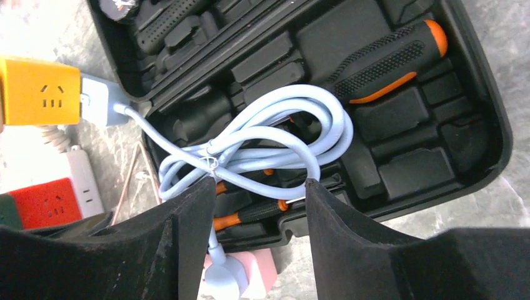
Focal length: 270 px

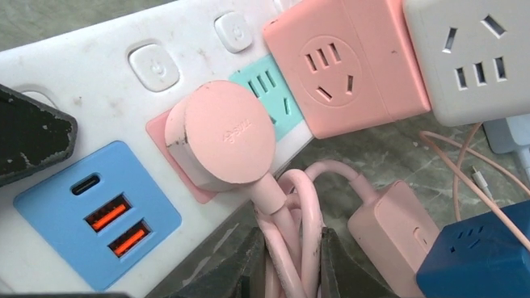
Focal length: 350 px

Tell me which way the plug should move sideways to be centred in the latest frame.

Left

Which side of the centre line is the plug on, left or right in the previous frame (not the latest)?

Left

